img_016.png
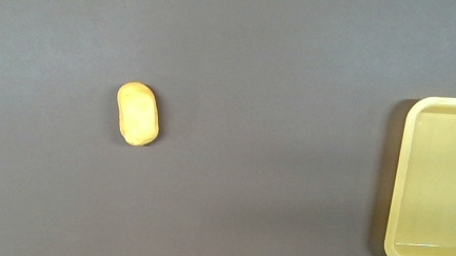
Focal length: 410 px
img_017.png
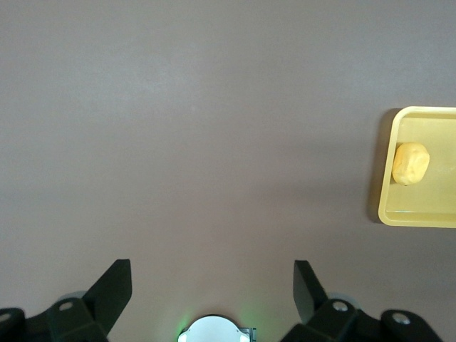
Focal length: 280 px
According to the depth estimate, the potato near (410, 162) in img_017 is 0.550 metres from the camera.
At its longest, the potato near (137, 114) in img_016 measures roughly 0.089 metres.
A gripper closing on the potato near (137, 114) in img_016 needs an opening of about 0.058 metres.
